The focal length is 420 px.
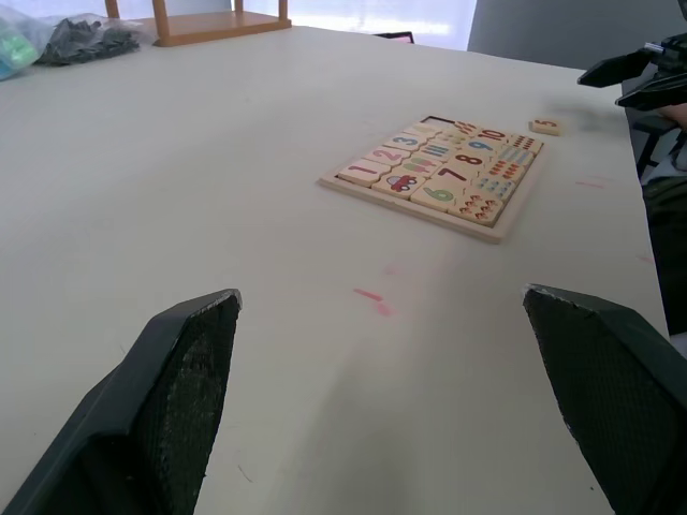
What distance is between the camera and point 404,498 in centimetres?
13.1

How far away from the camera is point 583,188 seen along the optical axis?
1.069 ft

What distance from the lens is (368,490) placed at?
0.434 ft

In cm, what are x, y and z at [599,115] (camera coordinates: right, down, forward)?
(29.7, -16.3, 48.7)

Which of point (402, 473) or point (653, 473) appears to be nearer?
point (653, 473)

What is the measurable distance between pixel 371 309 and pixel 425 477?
0.08 m

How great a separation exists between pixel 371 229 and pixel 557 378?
177 mm

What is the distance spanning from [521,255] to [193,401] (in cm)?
21.6

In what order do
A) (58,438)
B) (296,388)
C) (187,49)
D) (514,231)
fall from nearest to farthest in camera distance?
(58,438) < (296,388) < (514,231) < (187,49)

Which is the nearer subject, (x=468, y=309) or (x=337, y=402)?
(x=337, y=402)

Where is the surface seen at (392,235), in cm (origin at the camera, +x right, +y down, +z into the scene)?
(2.9, -1.2, 25.3)

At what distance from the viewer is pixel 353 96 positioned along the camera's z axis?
48.2 centimetres

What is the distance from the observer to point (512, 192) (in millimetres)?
305

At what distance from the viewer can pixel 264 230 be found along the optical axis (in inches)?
9.72

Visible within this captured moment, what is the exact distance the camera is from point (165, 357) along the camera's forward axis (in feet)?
0.21

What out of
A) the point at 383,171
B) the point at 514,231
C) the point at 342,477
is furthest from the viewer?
the point at 383,171

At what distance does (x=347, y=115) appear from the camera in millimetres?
425

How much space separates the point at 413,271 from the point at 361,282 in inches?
1.20

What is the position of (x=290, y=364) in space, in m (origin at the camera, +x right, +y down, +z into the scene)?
(-0.021, 0.043, 0.169)

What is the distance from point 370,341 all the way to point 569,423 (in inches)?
4.09

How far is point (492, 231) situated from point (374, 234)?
7.3cm

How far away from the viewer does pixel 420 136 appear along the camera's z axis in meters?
0.38

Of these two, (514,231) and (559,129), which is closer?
(514,231)
